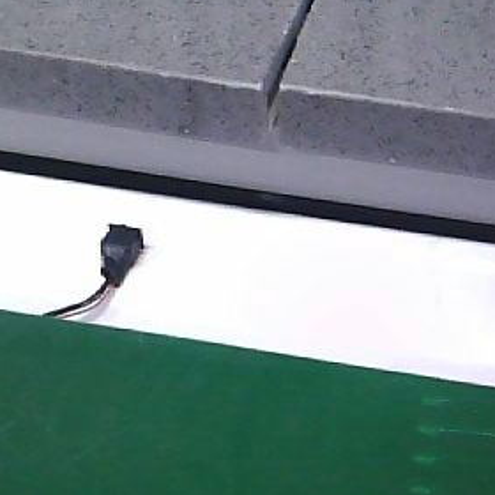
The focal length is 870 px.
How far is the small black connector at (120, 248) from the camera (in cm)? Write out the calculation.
True size: about 3.7 cm
Edge pixels: (106, 278), (132, 226)
Size in the image = sqrt((132 - 106)^2 + (278 - 226)^2) = 58 px
Depth = focal length * true size / size in the image = 870 * 3.7 / 58 = 55.5 cm
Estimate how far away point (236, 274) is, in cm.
52.4
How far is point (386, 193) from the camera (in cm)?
54.3
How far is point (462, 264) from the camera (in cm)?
53.6
